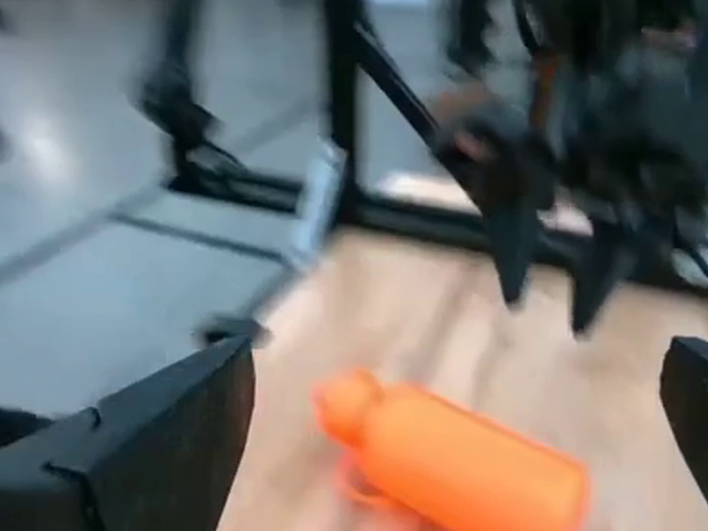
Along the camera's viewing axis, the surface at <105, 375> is 1755 mm out.
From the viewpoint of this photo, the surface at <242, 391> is 102 mm away.
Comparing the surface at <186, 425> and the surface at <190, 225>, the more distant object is the surface at <190, 225>.
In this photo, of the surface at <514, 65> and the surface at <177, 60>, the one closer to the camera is the surface at <177, 60>.
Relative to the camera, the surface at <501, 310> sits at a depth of 595 mm.
